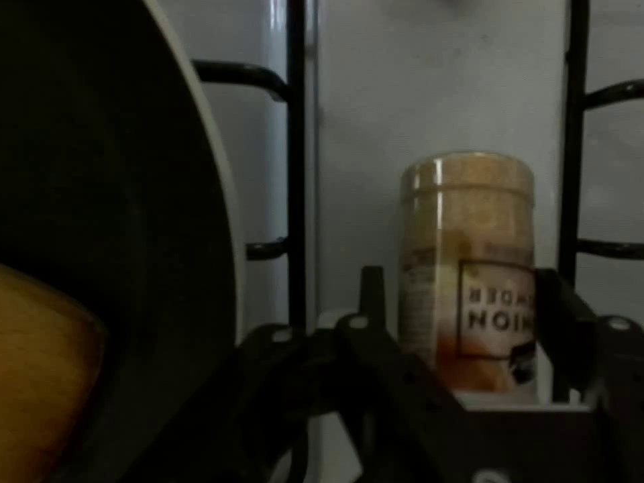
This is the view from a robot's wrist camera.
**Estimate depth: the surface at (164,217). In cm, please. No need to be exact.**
The depth is 16 cm.

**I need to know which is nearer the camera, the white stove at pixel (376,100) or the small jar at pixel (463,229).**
It looks like the small jar is nearer.

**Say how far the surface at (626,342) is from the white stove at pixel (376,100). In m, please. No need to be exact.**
0.12 m or so.

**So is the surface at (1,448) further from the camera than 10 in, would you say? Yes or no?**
no

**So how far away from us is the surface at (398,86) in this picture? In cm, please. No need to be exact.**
Depth: 19 cm.

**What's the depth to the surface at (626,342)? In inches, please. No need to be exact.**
I'd estimate 4 in.

